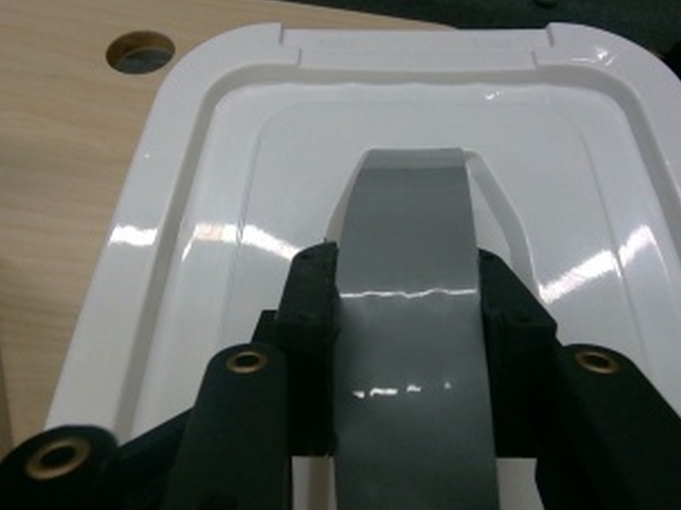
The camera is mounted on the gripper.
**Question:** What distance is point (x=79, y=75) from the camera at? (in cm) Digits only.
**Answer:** 34.9

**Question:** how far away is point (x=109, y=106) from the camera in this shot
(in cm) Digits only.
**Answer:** 33.4

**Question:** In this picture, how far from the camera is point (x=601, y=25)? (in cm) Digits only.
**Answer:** 145.6

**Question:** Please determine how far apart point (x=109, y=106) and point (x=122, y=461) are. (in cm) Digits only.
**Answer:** 32.7

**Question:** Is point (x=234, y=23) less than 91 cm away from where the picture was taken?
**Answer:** yes

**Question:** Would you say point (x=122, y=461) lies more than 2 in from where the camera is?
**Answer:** yes

